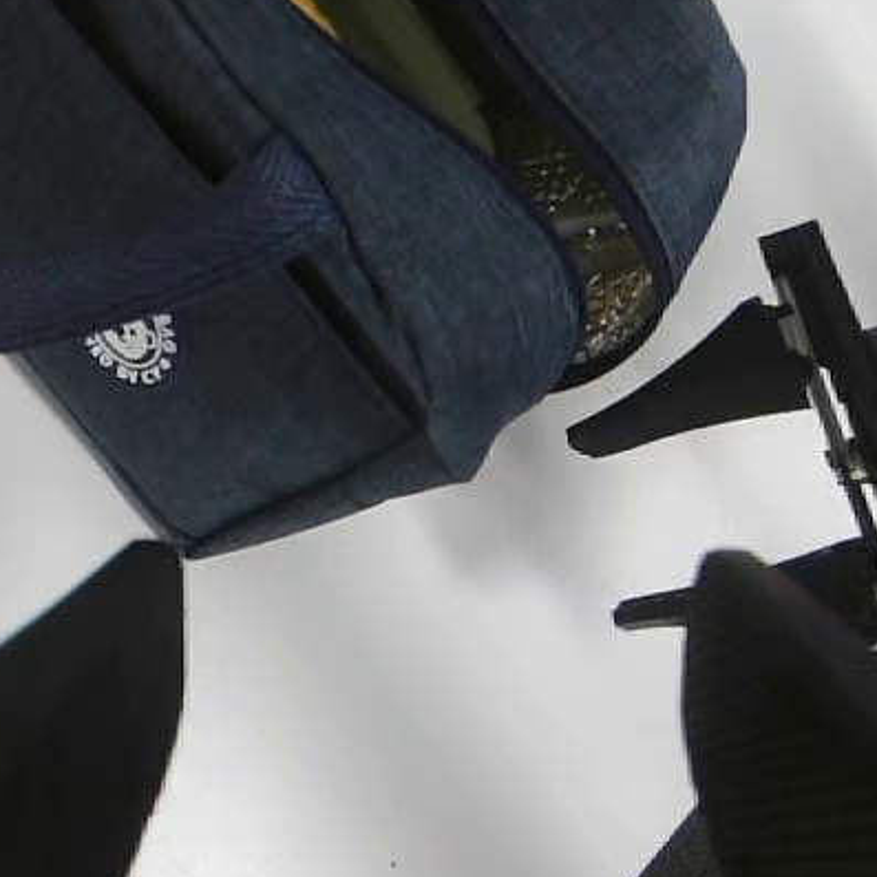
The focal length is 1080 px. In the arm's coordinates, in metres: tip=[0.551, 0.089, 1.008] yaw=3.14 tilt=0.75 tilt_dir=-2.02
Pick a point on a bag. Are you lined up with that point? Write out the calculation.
Bag: pixel (62, 23)
Where the gripper would land if lowered straight down: (132, 670)
Gap right in the picture ≈ -0.046 m
Gap up in the picture ≈ 0.135 m
Picture right, in the arm's axes = (cos(yaw), sin(yaw)) = (cos(3.14), sin(3.14)) = (-1.000, 0.002)
Picture up, in the arm's axes = (-sin(yaw), cos(yaw)) = (-0.002, -1.000)
Move = gap right × picture right + gap up × picture up = -0.046 × (-1.000, 0.002) + 0.135 × (-0.002, -1.000) = (0.046, -0.135) m
Target = tip + move = (0.551, 0.089) + (0.046, -0.135) = (0.597, -0.046) m
Length of the move = √(0.046² + (-0.135)²) = 0.143 m
Lined up (within 0.02 m)? 0.143 ≥ 0.02, so no
